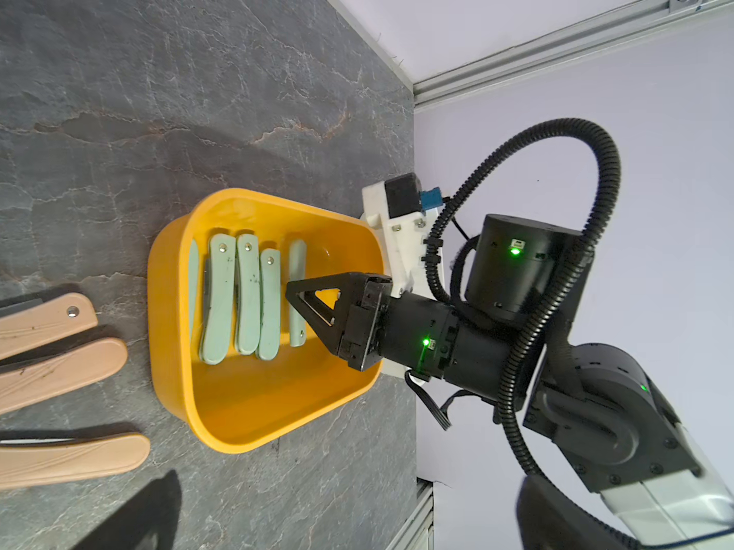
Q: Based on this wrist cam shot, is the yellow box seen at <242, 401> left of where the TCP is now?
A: Yes
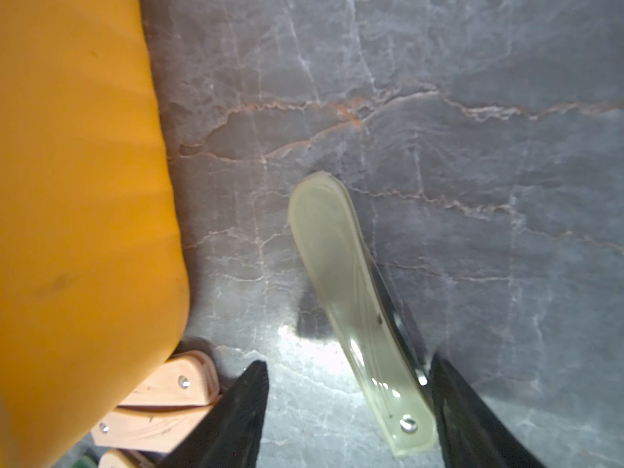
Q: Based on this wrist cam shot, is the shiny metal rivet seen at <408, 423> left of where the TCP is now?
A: No
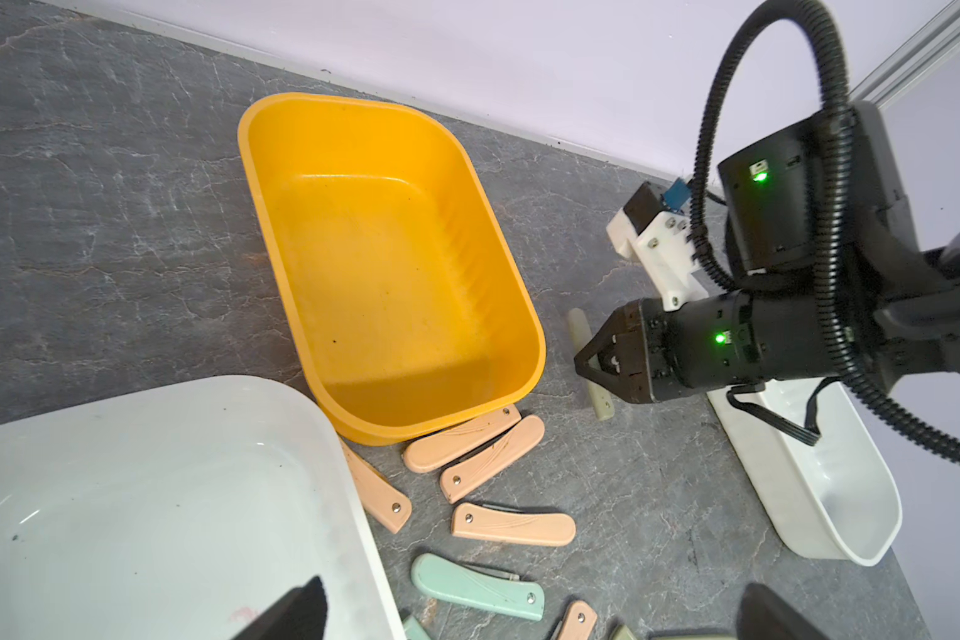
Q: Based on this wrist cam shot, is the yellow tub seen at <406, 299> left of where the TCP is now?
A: Yes
